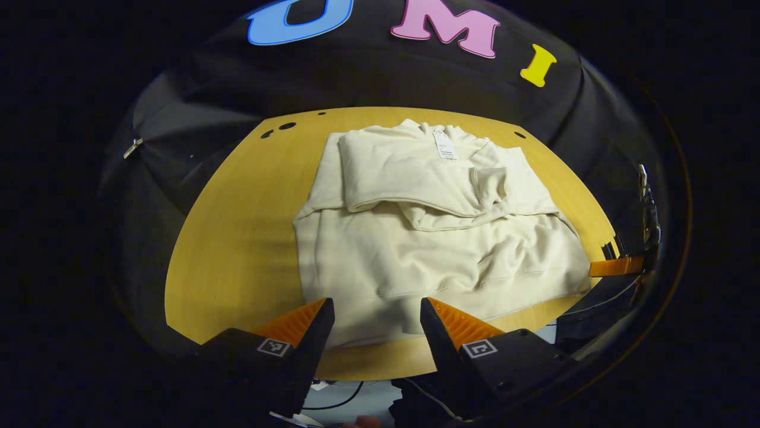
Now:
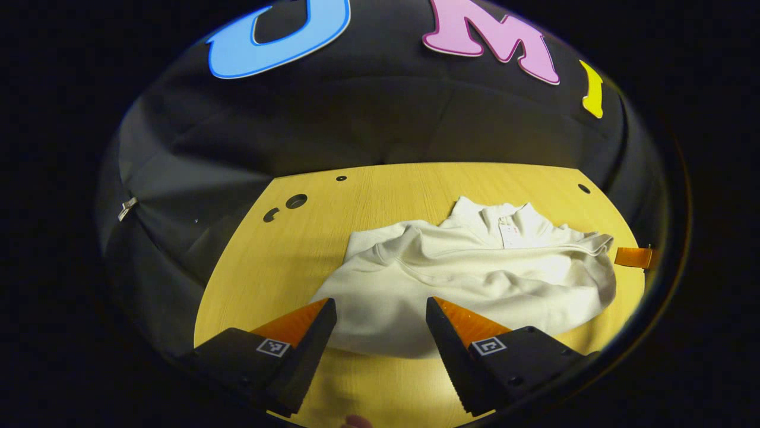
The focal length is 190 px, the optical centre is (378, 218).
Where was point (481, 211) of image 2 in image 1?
[420, 126]
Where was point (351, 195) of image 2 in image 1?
[329, 122]
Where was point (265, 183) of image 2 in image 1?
[257, 122]
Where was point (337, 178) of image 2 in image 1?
[319, 113]
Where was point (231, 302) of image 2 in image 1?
[232, 186]
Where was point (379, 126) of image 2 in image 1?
[352, 80]
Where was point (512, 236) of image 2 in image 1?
[442, 138]
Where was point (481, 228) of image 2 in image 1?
[419, 134]
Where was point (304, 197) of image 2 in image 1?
[293, 126]
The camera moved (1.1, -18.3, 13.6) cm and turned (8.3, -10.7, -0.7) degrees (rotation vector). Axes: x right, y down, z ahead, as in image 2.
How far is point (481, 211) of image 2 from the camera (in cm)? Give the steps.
Same point in image 1: (420, 126)
Lens distortion: too large to triangulate
Estimated depth ≈ 30.1 cm
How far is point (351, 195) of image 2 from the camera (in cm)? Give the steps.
Same point in image 1: (329, 122)
Lens distortion: too large to triangulate
Estimated depth ≈ 38.3 cm
